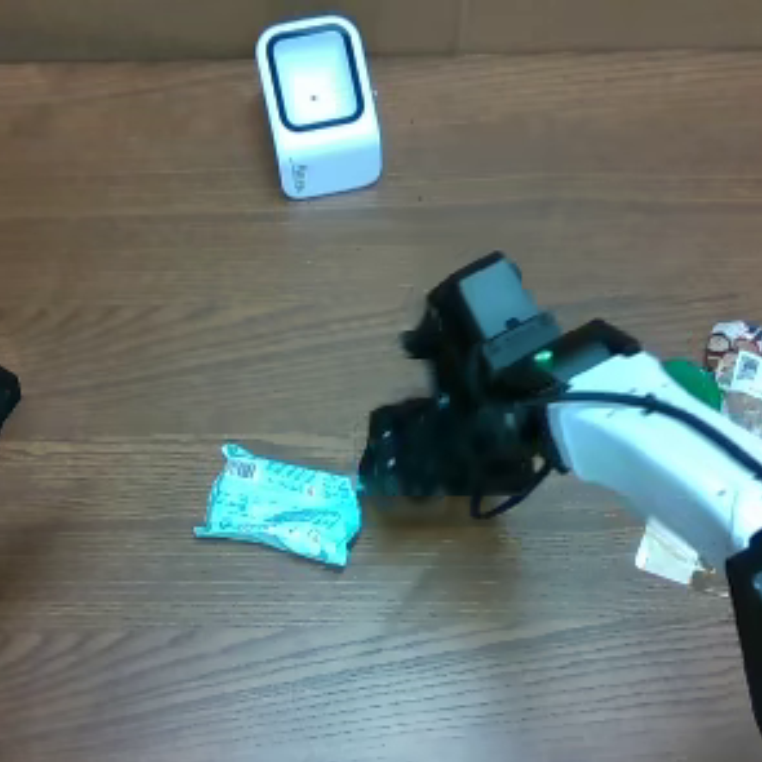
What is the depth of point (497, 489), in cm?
83.7
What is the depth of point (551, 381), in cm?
64.4
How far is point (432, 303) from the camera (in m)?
0.756
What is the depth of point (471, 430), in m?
0.776
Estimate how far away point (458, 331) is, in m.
0.745
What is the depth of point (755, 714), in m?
0.530
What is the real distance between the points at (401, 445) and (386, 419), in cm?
2.1
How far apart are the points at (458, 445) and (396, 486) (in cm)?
6.0
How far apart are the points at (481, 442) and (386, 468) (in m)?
0.076
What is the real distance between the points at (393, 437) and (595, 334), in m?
0.201
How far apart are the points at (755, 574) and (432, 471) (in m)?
0.357
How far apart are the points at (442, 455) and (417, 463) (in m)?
0.019
